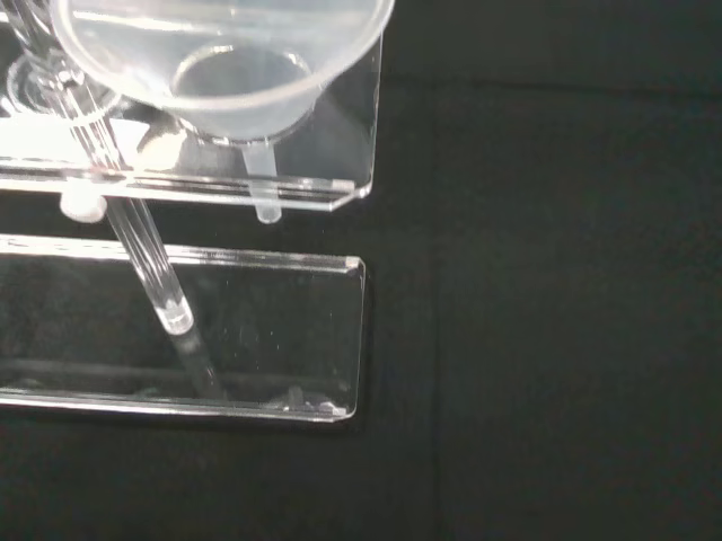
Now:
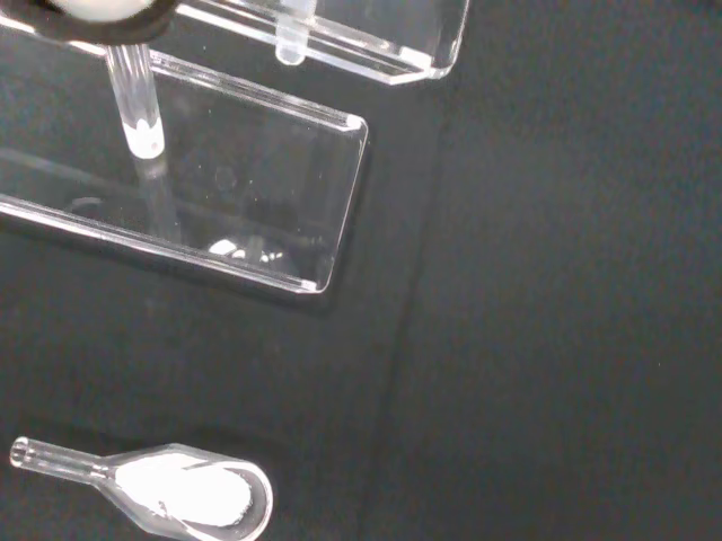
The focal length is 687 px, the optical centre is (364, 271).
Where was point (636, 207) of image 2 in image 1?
[625, 277]
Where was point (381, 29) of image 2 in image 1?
[314, 172]
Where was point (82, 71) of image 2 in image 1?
[117, 276]
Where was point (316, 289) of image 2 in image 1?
[346, 413]
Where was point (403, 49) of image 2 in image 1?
[333, 181]
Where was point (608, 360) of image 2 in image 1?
[639, 421]
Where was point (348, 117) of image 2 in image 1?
[346, 260]
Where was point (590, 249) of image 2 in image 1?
[592, 323]
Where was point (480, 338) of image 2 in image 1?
[510, 427]
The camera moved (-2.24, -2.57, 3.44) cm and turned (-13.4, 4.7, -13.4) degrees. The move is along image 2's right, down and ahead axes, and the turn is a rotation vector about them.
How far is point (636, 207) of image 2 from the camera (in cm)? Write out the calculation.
Match in image 1: (625, 277)
Lens distortion: small
Corrected for the turn = (625, 277) rotated by (13.4, -4.7, 13.4) degrees = (576, 171)
Shift in x = 576 - 636 = -60 px
Pixels from centre = 576 - 364 = 212 px
Depth = (focal length * move right - pixels from centre * move ahead) / shift = (687 * (-2.24) - 212 * 3.44) / (-60) = (-1538.88 - 729.28) / (-60) = -2268.16 / (-60) = 37.8 cm
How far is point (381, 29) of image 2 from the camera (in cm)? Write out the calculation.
Match in image 1: (314, 172)
Lens distortion: small
Corrected for the turn = (314, 172) rotated by (13.4, -4.7, 13.4) degrees = (298, -18)
Shift in x = 298 - 381 = -83 px
Pixels from centre = 298 - 364 = -66 px
Depth = (focal length * move right - pixels from centre * move ahead) / shift = (687 * (-2.24) - (-66) * 3.44) / (-83) = (-1538.88 - (-227.04)) / (-83) = -1311.84 / (-83) = 15.8 cm
